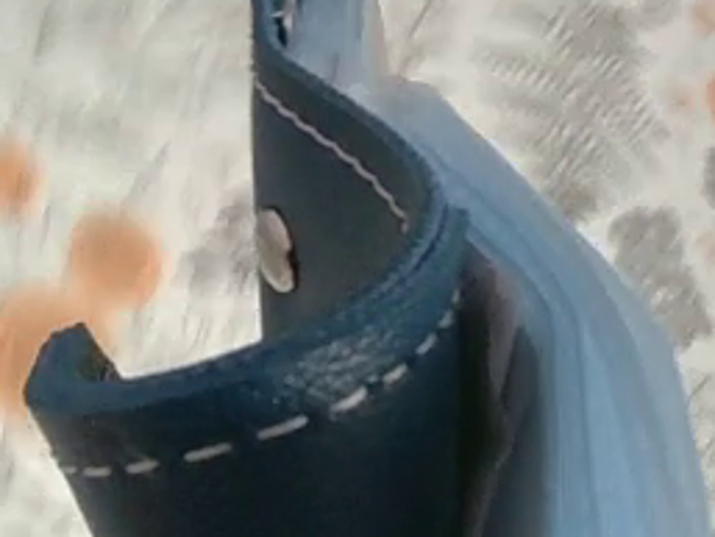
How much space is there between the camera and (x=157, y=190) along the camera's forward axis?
365mm

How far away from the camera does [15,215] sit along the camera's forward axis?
333mm

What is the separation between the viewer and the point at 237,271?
14.48 inches

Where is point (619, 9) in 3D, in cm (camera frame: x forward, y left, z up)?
(56.3, -12.2, 12.1)

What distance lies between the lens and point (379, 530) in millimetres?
68

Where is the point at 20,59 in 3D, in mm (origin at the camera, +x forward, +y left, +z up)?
(358, 102, 63)

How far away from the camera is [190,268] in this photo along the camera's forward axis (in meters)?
0.358

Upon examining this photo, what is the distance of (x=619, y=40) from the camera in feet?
1.807

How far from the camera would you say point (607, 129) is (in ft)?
1.680

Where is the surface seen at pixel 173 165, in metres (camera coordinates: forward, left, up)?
(0.372, 0.057, 0.032)

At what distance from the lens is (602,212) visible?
48.2 cm

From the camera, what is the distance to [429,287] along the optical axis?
0.069 meters
